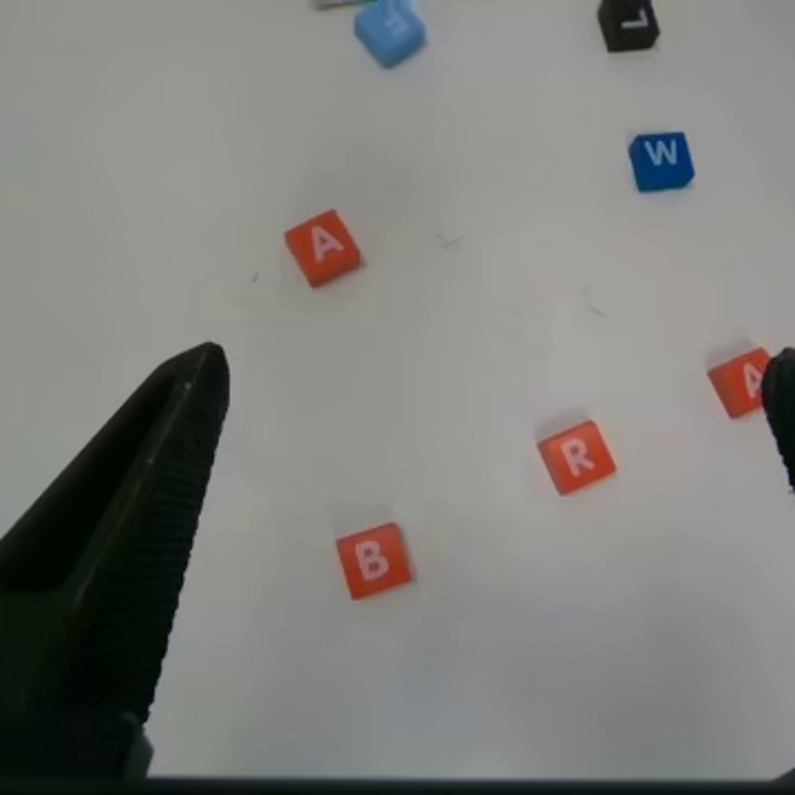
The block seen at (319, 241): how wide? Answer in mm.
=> 30 mm
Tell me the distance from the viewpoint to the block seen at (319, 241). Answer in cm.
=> 37.3 cm
